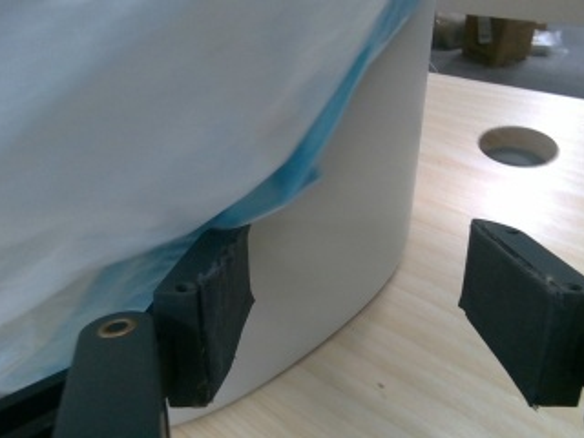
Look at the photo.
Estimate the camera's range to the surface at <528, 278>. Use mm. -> Estimated at 71 millimeters.
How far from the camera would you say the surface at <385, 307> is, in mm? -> Approximately 188 millimeters.
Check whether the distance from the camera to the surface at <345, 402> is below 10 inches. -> yes
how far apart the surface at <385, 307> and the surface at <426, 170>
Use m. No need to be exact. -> Estimated: 0.11 meters.
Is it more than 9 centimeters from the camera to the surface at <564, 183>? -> yes
